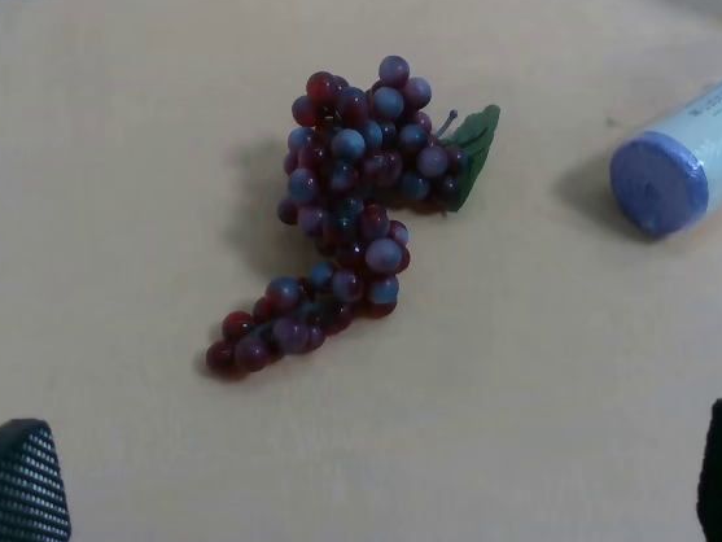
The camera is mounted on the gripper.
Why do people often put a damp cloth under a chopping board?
It keeps the board from sliding around while they cut.
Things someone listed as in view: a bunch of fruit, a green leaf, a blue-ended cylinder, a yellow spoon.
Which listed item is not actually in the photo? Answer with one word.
Spoon
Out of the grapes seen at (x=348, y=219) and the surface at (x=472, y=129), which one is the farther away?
surface at (x=472, y=129)
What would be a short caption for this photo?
Grape bunch on a pale tabletop
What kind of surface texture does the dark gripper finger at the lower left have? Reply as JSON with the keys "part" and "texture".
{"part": "lower left gripper finger", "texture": "small raised bumps in a grid"}
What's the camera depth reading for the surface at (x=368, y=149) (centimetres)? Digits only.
39.7
